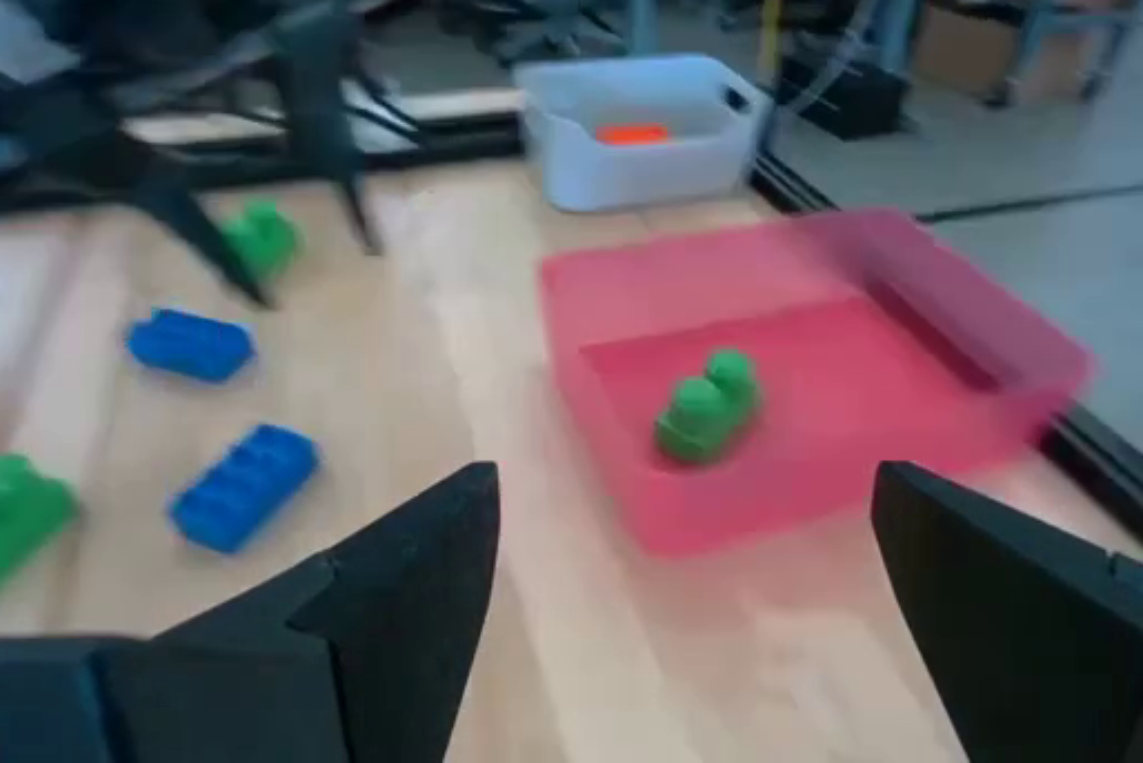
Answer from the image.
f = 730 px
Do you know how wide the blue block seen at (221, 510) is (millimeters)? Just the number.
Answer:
34
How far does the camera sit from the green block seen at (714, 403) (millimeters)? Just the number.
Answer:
359
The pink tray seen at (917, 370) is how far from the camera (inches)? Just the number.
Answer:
17.3
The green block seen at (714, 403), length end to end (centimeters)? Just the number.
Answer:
6.5
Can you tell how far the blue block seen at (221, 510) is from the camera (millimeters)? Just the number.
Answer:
317
